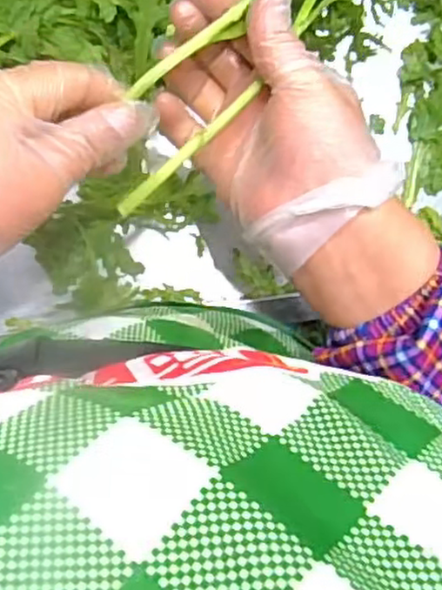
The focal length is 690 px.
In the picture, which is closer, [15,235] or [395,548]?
[395,548]

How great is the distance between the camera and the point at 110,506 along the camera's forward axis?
0.173 meters

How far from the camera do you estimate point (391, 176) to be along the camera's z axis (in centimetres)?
30.7

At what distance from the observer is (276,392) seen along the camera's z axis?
221mm

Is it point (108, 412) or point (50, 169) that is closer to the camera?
point (108, 412)

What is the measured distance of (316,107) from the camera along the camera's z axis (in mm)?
298

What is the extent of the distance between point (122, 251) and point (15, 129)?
18.5 centimetres

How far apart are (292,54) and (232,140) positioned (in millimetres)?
56

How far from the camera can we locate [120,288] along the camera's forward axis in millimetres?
456

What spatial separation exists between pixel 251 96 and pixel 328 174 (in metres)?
0.059

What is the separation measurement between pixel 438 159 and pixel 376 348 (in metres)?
0.220

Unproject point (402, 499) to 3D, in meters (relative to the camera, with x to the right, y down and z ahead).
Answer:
(0.048, 0.054, 0.193)

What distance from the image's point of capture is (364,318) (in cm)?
31.4

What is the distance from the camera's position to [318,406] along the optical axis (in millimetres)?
216

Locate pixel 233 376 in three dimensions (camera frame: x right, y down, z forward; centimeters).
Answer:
(0.4, 2.6, 23.2)

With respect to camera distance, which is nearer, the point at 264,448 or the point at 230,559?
the point at 230,559

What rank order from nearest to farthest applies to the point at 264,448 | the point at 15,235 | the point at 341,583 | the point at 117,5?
the point at 341,583, the point at 264,448, the point at 15,235, the point at 117,5

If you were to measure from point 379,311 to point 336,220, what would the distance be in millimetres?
46

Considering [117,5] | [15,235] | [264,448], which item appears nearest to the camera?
[264,448]

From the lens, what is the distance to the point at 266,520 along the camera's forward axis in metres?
0.170

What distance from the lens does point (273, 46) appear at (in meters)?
0.301

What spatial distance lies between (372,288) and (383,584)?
15.8 cm

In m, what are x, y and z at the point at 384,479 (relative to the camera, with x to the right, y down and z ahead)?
(0.044, 0.050, 0.196)
